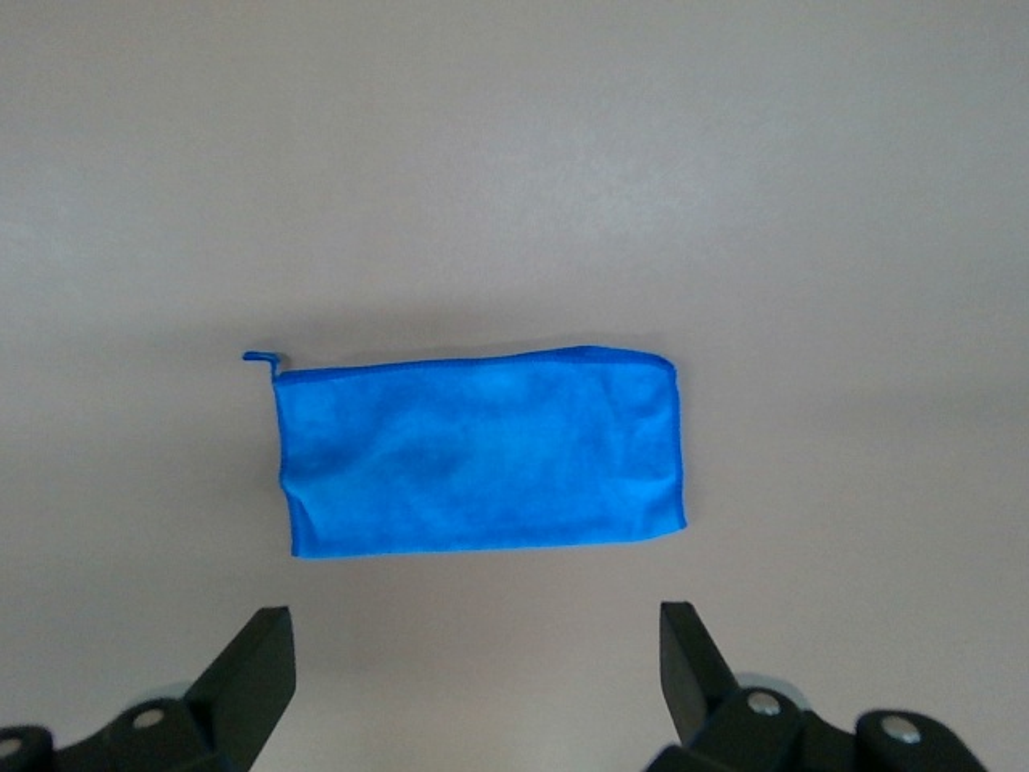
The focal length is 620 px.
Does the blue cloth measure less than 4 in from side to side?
No.
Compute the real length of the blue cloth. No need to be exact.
11 in.
